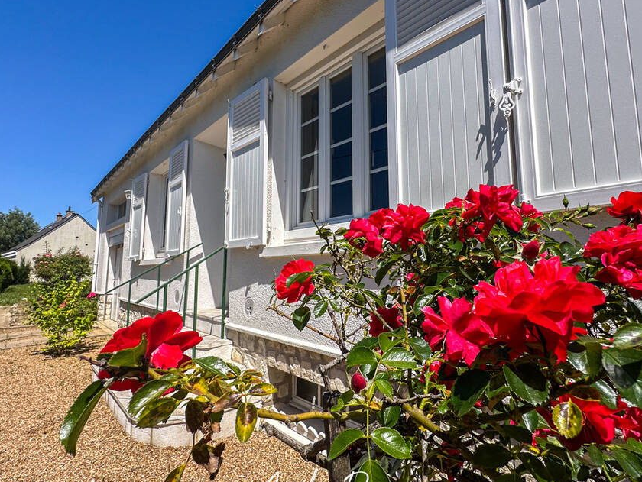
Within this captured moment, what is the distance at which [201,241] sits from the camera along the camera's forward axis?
568cm

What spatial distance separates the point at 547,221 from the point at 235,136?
3.88 meters

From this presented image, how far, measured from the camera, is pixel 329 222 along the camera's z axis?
10.9 feet

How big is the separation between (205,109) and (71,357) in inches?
194

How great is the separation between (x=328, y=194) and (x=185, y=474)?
2625mm

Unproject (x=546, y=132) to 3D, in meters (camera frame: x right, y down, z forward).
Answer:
(1.16, -0.56, 1.73)

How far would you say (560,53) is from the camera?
1687 mm

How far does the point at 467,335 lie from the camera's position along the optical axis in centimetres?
49

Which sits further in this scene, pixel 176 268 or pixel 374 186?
pixel 176 268

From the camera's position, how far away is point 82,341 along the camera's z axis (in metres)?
7.18

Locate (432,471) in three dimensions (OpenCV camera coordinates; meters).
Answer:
(0.25, 0.50, 0.77)

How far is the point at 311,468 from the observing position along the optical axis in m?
2.75

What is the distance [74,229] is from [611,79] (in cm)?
3513

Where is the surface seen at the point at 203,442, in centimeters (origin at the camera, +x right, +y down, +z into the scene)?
(-20, 34, 60)

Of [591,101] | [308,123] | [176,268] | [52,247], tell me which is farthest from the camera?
[52,247]

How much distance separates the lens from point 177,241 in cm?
596

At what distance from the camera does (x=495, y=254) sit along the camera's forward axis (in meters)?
0.99

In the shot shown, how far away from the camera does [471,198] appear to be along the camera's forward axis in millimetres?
1079

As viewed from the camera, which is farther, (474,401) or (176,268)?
(176,268)

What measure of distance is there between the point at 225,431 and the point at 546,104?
357 cm

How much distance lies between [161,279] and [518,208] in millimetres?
6607

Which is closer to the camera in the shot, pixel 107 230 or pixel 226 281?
pixel 226 281

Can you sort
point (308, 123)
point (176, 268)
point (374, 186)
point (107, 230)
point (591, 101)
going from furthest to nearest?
point (107, 230) → point (176, 268) → point (308, 123) → point (374, 186) → point (591, 101)
